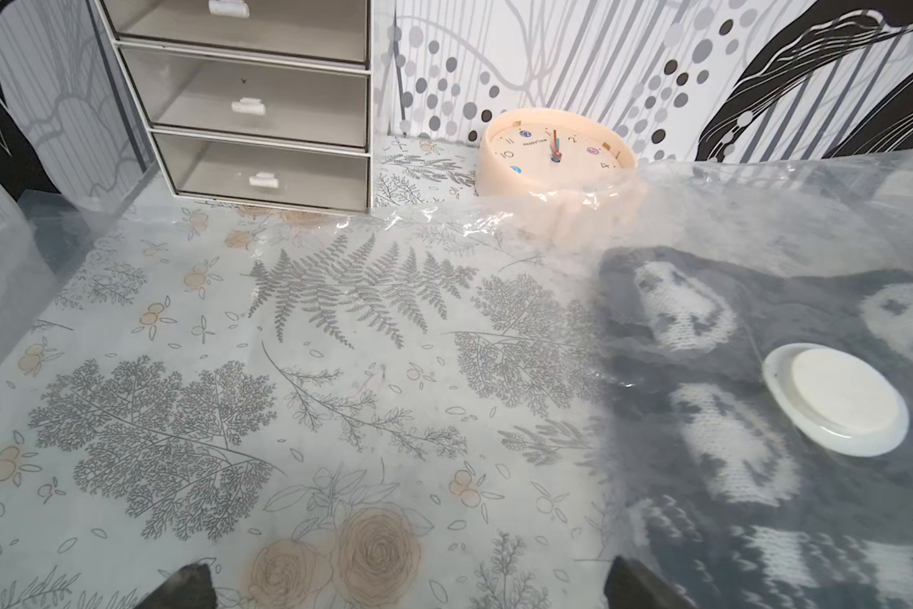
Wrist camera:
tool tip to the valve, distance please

28.4cm

